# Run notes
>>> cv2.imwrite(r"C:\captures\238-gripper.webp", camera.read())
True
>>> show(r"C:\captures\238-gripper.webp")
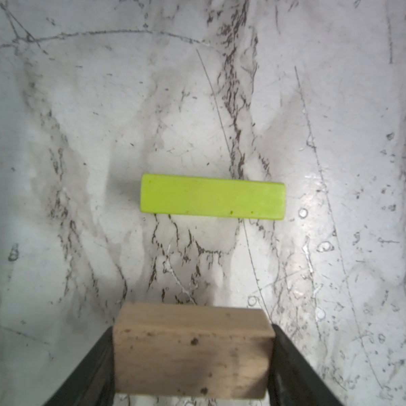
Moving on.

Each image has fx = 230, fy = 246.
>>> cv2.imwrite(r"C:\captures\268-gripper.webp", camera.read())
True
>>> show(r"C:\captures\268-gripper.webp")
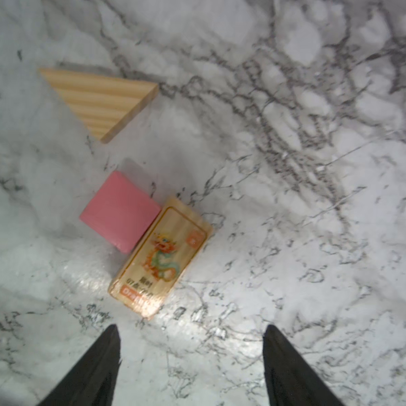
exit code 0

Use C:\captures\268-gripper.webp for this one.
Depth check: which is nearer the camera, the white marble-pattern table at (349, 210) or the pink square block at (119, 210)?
pink square block
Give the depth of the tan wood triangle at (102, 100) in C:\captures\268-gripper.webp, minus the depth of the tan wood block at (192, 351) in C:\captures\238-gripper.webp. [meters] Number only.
0.026
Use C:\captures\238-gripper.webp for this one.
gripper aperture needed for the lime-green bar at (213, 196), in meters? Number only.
0.015
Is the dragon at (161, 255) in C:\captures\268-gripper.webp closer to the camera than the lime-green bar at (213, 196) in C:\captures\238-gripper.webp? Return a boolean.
false
